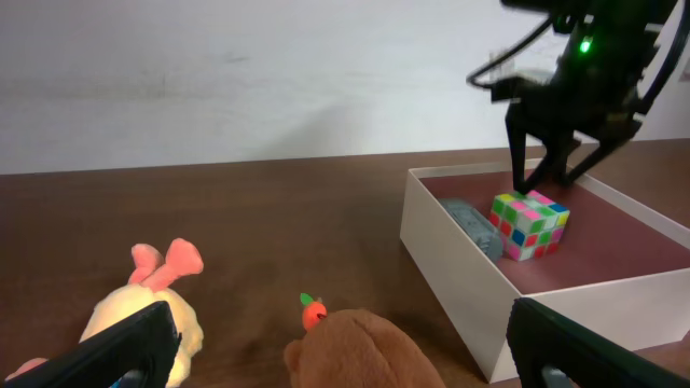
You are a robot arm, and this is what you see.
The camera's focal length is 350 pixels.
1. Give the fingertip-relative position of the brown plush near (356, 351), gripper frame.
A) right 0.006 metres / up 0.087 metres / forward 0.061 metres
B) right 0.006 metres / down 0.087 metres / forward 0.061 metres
B
